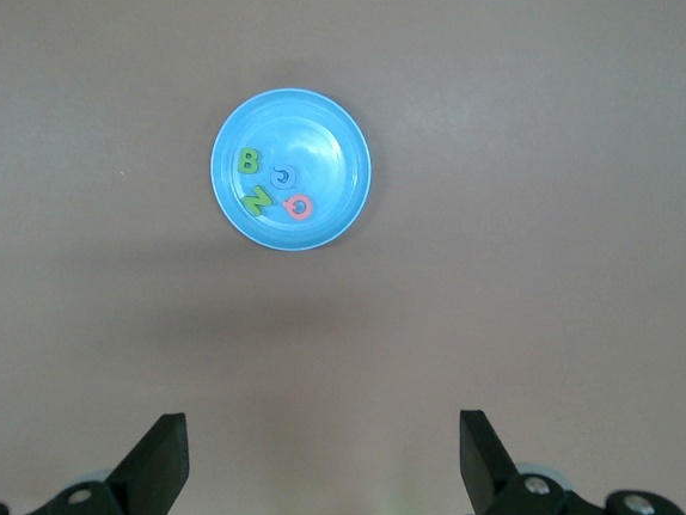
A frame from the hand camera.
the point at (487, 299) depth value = 61.2 centimetres
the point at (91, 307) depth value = 63.8 centimetres
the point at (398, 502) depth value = 67.0 centimetres
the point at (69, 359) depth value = 65.2 centimetres
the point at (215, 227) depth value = 61.2 centimetres
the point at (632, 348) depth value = 61.5 centimetres
